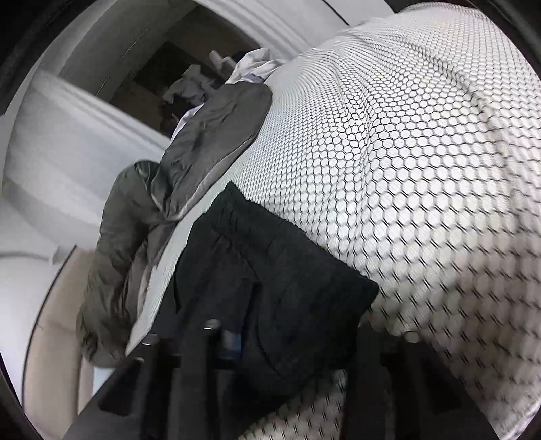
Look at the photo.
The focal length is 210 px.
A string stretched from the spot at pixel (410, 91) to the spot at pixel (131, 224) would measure 36.6 inches.
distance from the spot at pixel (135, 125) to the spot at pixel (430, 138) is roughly 74.8 inches
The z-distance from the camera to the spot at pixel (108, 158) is 52.3 inches.
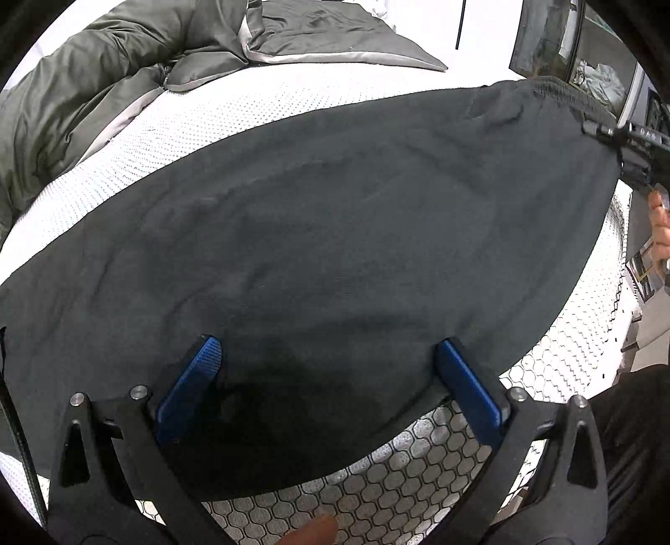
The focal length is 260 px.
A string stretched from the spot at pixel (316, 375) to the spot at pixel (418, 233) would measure 4.0 inches.
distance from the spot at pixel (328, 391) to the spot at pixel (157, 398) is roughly 3.0 inches
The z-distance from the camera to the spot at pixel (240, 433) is 4.2 inches.
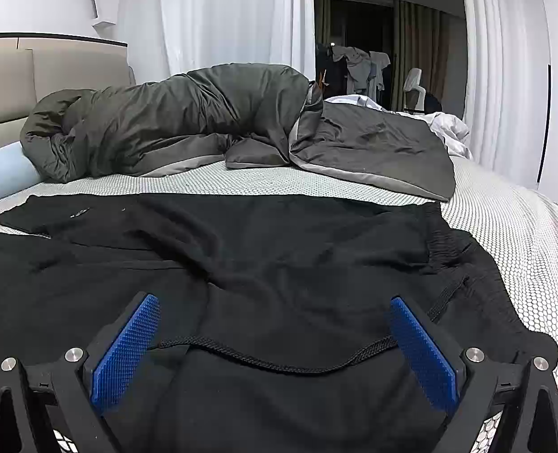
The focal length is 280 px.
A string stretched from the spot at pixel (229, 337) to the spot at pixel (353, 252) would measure 6.1 inches.
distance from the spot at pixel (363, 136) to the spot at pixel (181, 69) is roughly 65.0 inches
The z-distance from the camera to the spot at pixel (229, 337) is 6.7 inches.
